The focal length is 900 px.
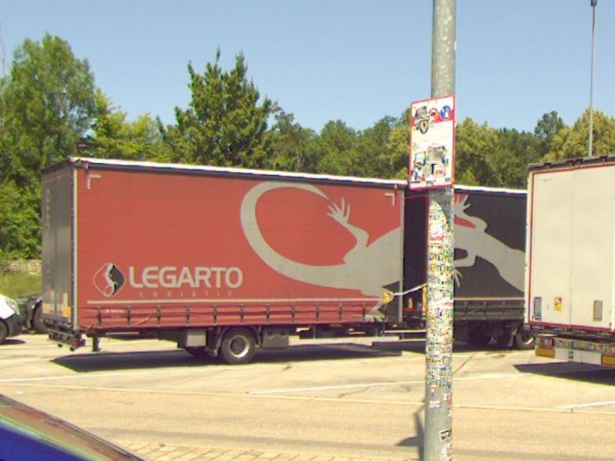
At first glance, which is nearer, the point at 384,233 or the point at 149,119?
the point at 384,233

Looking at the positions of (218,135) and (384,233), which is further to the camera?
(218,135)

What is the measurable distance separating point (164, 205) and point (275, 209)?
252 centimetres

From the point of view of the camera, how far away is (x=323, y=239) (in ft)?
66.3

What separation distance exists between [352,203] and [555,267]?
207 inches

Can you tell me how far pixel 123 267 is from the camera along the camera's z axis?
1790 cm

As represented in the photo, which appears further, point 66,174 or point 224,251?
point 224,251

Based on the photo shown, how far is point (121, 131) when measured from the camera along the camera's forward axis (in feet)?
147

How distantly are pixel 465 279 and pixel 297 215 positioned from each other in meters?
5.00

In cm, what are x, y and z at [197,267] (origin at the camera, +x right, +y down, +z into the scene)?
(-229, 76, 1866)

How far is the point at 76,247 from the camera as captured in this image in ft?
57.3

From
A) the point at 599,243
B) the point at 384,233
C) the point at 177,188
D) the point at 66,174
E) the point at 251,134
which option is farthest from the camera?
the point at 251,134

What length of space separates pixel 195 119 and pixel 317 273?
25.2 metres

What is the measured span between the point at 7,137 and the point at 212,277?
89.2 ft

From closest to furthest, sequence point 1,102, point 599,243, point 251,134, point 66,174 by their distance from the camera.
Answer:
point 599,243, point 66,174, point 1,102, point 251,134

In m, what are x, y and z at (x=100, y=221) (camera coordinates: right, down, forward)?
(-4.05, -0.14, 17.70)

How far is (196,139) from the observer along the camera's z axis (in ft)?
145

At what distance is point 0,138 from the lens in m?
42.5

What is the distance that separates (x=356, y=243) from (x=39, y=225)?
7021 mm

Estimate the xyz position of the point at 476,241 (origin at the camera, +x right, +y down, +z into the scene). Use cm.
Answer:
(423, 30, 2240)

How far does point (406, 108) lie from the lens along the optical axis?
673 centimetres

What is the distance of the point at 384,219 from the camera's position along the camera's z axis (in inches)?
825

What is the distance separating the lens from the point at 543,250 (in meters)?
17.4
